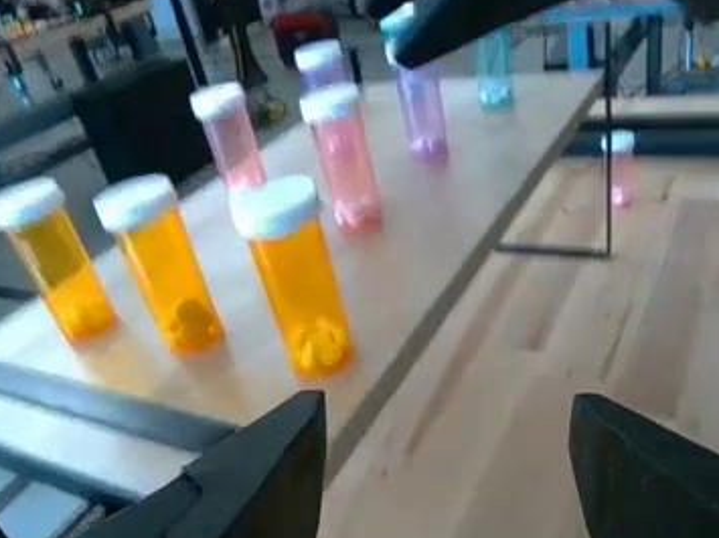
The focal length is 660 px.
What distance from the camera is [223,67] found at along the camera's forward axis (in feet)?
15.635

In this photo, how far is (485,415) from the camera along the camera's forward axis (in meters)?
0.399

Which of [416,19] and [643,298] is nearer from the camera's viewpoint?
[416,19]

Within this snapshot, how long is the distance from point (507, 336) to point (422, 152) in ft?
0.516

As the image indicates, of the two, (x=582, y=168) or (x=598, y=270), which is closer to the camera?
(x=598, y=270)

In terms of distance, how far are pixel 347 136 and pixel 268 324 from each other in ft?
0.300

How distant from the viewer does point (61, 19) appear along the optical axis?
3.598 m

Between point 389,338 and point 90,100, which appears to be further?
point 90,100

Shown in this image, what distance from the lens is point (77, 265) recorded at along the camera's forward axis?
0.897 feet

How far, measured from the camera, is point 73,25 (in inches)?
136.11

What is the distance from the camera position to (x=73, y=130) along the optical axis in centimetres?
376.3

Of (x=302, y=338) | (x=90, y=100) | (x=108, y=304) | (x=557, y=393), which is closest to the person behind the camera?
(x=302, y=338)

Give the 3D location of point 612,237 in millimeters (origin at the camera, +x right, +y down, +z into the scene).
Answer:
(215, -27, 547)

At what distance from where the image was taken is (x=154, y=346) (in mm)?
264

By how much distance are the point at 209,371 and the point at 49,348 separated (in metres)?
0.082

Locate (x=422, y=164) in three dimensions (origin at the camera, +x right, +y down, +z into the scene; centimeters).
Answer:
(3.6, -5.8, 37.3)

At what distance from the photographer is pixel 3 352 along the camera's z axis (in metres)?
0.278

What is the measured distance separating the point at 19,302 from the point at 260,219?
269.9cm

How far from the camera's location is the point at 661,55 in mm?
2494

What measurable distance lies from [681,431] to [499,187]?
0.572 ft

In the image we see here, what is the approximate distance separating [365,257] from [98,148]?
10.110 feet

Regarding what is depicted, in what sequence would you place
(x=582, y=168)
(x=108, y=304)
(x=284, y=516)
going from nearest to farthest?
(x=284, y=516) < (x=108, y=304) < (x=582, y=168)

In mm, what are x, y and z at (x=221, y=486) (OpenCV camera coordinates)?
(-15, 23, 70)
